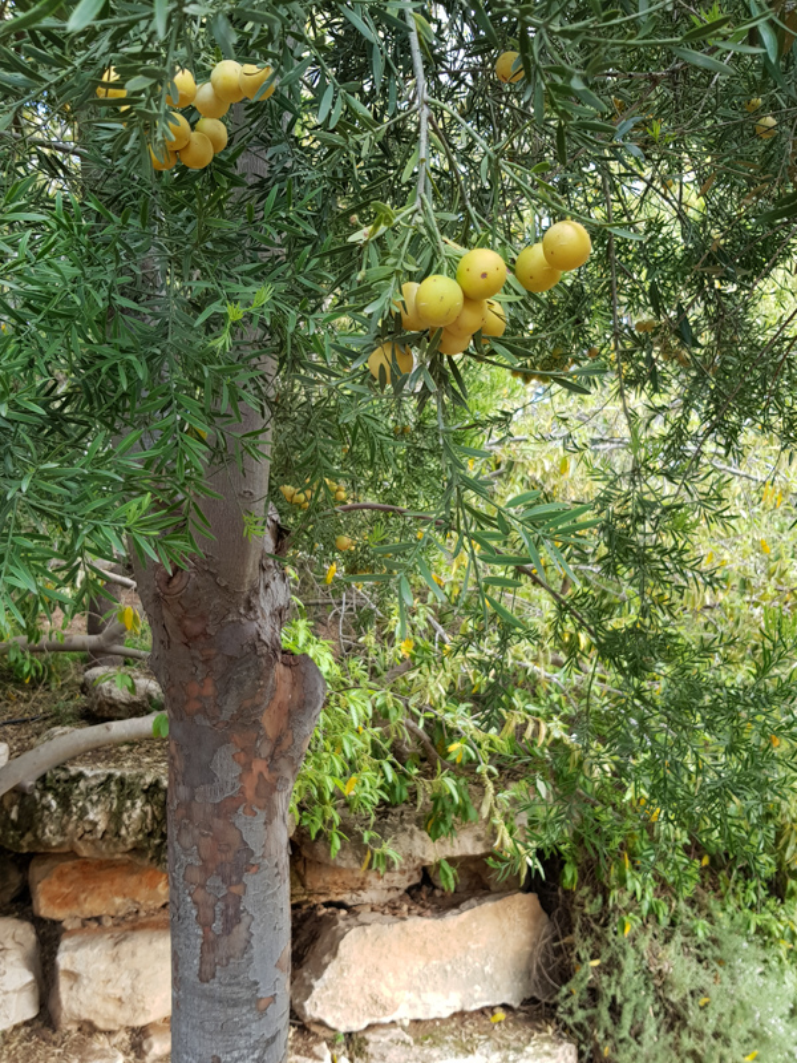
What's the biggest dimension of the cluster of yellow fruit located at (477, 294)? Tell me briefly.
Somewhere around 0.124 m.
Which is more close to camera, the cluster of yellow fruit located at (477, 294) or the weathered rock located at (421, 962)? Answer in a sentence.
The cluster of yellow fruit is in front.
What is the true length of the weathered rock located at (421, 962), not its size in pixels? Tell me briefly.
Somewhere around 0.380 m.
